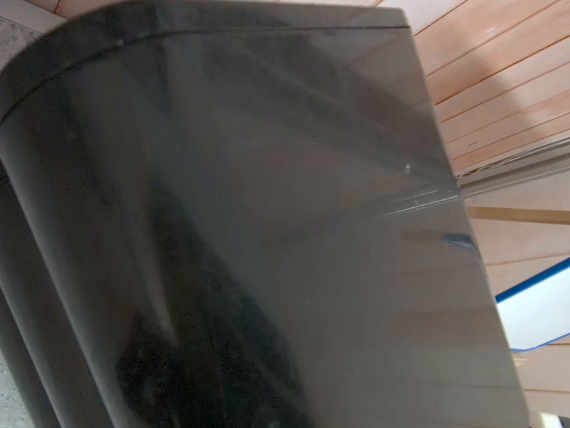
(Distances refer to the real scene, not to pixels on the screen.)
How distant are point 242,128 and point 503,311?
1.159 feet

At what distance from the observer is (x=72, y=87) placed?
79mm

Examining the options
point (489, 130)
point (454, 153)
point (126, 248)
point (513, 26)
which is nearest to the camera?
point (126, 248)

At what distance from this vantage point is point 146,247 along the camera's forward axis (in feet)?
0.260

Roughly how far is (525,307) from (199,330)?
15.30 inches

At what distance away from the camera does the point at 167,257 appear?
0.262ft

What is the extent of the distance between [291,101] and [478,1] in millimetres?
342

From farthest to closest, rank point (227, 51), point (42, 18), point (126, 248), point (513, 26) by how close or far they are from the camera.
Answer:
point (513, 26)
point (42, 18)
point (227, 51)
point (126, 248)

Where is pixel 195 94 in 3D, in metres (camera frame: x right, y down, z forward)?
(-0.022, -0.026, 0.091)

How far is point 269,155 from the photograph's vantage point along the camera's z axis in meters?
0.107

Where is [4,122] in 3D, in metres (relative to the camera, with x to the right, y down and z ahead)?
(-0.068, -0.022, 0.083)

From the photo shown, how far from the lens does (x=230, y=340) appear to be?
0.269ft

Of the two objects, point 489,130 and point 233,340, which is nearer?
point 233,340

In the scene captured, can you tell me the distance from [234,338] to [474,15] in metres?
0.414

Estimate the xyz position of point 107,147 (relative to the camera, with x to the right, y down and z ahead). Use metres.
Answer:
(-0.039, -0.014, 0.079)

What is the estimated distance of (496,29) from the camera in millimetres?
437

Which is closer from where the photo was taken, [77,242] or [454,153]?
[77,242]

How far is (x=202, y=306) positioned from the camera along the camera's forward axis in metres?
0.080

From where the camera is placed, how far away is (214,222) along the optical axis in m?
0.086

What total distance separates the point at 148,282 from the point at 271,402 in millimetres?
38

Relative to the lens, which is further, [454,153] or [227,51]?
[454,153]

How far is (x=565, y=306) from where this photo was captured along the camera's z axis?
43.5 centimetres
